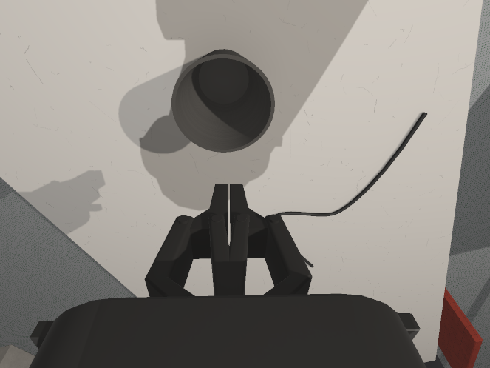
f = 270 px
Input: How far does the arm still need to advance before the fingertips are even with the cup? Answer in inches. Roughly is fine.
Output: 7
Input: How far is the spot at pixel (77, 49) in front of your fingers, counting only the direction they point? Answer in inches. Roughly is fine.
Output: 7
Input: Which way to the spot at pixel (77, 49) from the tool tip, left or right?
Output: left
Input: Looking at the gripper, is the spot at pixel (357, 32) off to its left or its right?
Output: right
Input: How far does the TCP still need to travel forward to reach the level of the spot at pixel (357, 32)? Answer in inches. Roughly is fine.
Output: 7
